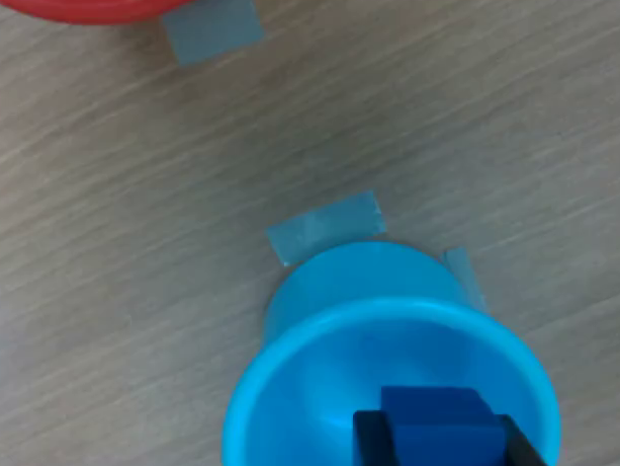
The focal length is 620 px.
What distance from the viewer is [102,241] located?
23.9cm

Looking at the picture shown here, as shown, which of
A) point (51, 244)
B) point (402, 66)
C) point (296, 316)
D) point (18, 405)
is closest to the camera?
point (296, 316)

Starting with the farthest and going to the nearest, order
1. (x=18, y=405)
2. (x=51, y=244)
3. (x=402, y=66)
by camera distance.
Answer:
(x=18, y=405) → (x=51, y=244) → (x=402, y=66)

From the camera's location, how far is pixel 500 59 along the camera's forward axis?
219mm

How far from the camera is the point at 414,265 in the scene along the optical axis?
21.2cm

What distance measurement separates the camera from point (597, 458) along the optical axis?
0.904 ft

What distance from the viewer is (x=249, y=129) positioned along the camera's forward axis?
8.87 inches

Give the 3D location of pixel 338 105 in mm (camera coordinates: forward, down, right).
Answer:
(223, -46, 10)

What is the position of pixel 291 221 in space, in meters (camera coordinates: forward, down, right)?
(0.237, -0.004, -0.007)

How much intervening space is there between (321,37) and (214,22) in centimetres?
3.7

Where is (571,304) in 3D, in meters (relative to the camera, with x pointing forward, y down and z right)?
(0.250, 0.029, 0.105)

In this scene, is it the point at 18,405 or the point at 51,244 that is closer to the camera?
the point at 51,244

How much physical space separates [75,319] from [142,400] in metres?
0.045

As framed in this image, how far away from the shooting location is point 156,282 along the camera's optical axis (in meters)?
0.245

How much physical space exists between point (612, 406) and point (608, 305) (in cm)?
4.9

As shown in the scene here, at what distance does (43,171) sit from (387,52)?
0.132 meters

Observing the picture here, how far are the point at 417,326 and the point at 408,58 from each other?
0.103m

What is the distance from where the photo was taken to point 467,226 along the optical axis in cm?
23.9

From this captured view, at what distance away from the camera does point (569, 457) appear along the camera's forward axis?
0.902ft

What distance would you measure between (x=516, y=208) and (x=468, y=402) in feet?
0.357

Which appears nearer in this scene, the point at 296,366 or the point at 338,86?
the point at 338,86

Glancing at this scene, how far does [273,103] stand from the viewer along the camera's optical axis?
223 millimetres

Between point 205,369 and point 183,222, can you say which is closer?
point 183,222
